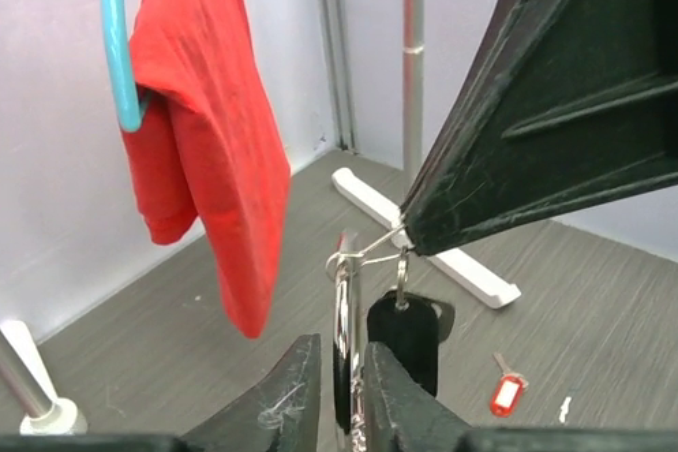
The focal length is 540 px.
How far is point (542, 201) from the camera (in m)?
0.14
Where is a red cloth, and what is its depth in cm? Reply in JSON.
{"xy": [206, 150], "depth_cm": 33.0}
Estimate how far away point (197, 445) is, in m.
0.07
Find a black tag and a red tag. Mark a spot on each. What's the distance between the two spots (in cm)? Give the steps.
Black tag: at (412, 331), depth ≈ 15.9 cm
Red tag: at (509, 388), depth ≈ 53.7 cm
Difference in the image plane ≈ 16.8 cm
Depth difference = 53.7 - 15.9 = 37.8 cm
Total distance = √(difference in the image plane² + depth difference²) = √(16.8² + 37.8²) = 41.4 cm
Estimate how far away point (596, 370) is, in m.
0.55
